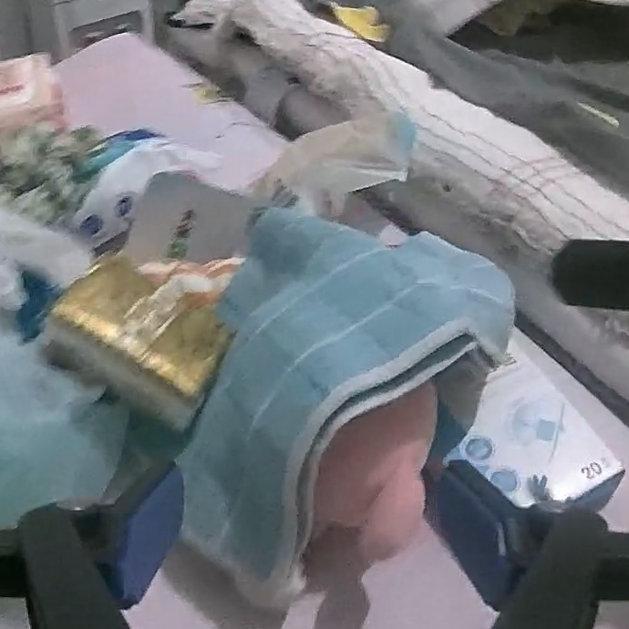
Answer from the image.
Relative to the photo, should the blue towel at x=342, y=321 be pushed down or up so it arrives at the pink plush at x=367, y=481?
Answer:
Down.
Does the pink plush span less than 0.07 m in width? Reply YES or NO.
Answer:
YES.
